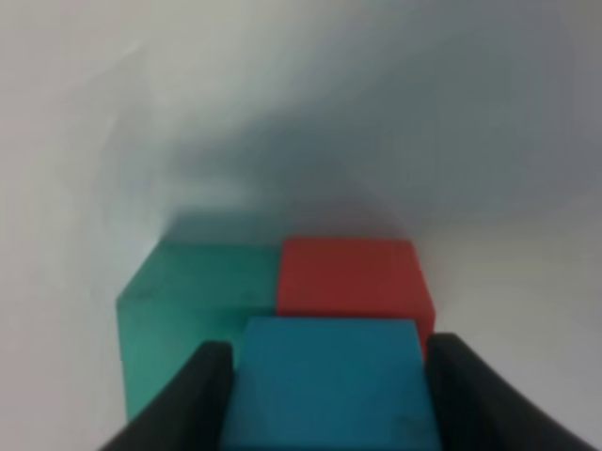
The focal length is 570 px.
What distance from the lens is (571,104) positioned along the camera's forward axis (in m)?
0.161

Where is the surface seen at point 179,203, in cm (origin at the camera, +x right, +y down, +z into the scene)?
(-3.8, -0.7, 17.4)

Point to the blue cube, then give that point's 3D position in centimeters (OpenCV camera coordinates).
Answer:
(328, 386), at (0.5, 3.4, 12.0)

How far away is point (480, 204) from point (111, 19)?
4.60 inches

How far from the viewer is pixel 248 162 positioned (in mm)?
170

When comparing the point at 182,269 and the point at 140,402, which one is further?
the point at 182,269

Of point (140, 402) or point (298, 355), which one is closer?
point (140, 402)

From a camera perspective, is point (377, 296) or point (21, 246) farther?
point (21, 246)

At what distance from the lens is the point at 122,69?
6.39 inches

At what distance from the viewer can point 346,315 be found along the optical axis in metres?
0.142

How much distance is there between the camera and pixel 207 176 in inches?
6.75

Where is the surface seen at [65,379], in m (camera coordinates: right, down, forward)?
(-0.080, 0.051, 0.194)

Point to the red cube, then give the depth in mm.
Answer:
(350,274), 157 mm

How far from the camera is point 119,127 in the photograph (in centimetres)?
16.8

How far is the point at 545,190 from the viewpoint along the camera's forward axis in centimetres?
16.9

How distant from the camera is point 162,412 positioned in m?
0.103

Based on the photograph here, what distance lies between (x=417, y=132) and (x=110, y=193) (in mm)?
93

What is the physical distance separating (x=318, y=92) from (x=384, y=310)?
64 mm
